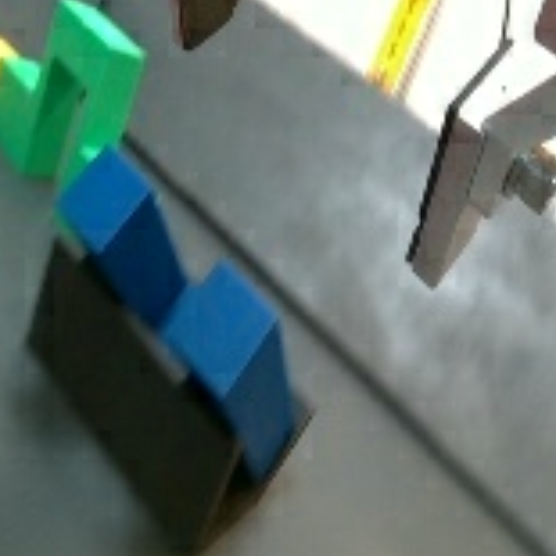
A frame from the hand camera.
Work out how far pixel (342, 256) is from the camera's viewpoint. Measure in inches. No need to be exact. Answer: Around 19 inches
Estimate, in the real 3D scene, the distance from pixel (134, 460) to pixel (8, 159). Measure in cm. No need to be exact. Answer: Around 24 centimetres
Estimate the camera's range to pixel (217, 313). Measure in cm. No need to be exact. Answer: Around 21 centimetres
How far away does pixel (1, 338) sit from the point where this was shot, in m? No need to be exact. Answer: Around 0.27 metres
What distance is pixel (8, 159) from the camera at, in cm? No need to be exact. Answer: Around 40 centimetres
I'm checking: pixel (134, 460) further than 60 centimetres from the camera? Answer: No
